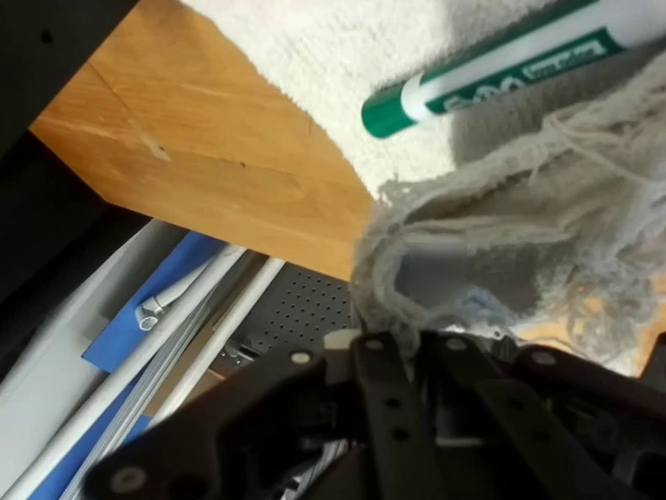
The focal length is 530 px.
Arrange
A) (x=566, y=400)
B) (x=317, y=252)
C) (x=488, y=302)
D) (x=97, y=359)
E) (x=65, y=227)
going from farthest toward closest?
(x=97, y=359) → (x=65, y=227) → (x=317, y=252) → (x=488, y=302) → (x=566, y=400)

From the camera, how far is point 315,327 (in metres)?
1.126

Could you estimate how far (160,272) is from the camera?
127.7 cm

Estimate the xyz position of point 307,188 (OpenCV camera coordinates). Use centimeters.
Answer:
(-1.8, -4.1, 35.0)

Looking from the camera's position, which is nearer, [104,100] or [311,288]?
[104,100]

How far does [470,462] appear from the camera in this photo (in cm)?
9.3

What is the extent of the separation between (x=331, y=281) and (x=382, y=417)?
3.524 ft

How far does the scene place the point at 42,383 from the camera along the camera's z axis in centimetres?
114.0

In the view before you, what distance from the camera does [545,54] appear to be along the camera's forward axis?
0.158 metres

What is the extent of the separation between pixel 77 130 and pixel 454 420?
0.464m

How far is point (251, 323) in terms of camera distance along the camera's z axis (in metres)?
1.168

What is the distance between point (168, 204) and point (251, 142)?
0.769ft

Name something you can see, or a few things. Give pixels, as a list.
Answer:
- cloth (322,53)

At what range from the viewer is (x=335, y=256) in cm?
43.3

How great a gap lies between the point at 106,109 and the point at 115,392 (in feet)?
2.083

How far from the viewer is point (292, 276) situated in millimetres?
1207

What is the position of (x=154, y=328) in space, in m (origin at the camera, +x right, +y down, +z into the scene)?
(-0.318, 0.140, 0.912)

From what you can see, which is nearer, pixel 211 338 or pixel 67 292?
pixel 67 292
